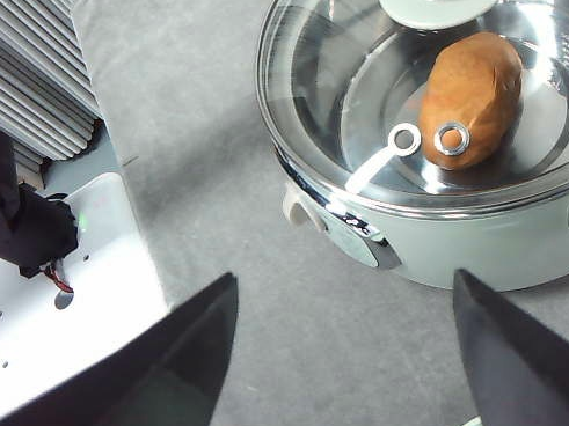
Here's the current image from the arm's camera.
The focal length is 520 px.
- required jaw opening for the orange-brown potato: 5.7 centimeters
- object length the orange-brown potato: 8.9 centimeters
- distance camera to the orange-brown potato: 30.6 centimeters
